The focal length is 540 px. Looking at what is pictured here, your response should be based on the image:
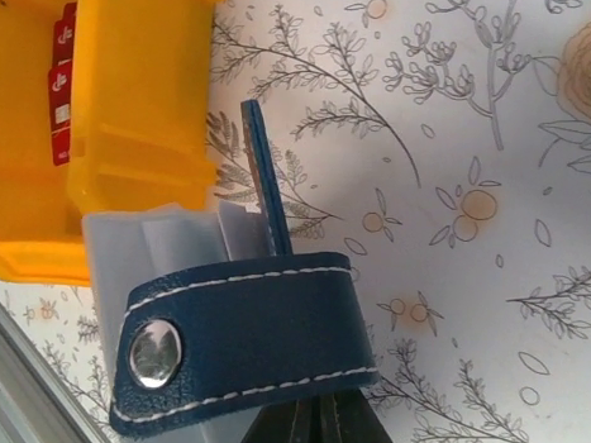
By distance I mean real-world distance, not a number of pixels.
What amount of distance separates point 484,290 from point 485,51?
3.52 inches

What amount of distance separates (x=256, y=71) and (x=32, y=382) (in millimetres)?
223

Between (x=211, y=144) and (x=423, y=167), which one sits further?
(x=211, y=144)

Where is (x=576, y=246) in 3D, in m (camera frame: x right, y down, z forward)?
(0.096, 0.008, 0.182)

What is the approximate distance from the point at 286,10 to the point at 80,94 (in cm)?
10.3

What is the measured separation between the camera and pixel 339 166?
0.749 feet

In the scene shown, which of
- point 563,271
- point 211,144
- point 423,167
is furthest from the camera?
point 211,144

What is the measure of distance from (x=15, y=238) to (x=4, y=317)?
84 mm

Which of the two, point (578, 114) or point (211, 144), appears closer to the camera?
point (578, 114)

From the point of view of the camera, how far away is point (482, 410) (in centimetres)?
19.4

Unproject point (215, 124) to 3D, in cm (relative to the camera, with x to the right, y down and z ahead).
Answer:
(-3.8, -4.7, 26.3)

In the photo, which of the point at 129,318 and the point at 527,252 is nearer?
the point at 129,318

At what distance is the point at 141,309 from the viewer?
0.265 ft

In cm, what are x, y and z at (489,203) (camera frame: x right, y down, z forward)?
(7.1, -0.7, 19.7)

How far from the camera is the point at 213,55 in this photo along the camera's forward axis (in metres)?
0.27

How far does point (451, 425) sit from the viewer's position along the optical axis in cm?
19.9

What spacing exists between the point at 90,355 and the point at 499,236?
8.62 inches

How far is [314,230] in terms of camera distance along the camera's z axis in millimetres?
233

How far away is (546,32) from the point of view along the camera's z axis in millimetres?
191

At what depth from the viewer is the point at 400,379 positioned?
0.689ft

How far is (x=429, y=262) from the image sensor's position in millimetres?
207

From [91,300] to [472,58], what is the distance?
0.742ft

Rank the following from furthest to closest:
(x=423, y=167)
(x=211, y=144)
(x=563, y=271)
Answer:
(x=211, y=144), (x=423, y=167), (x=563, y=271)
